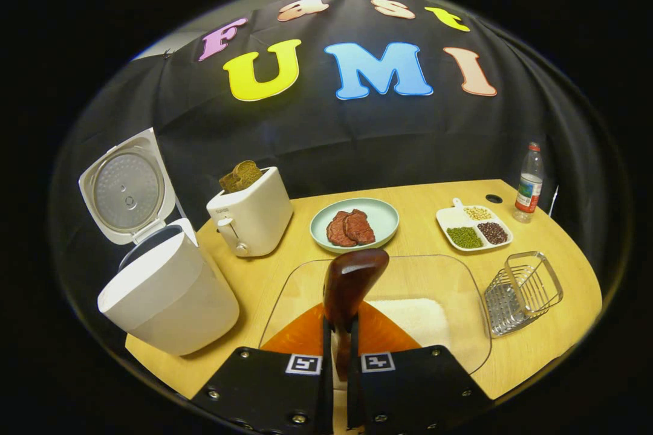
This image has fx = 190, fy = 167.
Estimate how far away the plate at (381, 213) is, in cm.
46.1
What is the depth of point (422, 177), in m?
0.679
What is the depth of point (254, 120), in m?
0.586
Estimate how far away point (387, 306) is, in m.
0.264
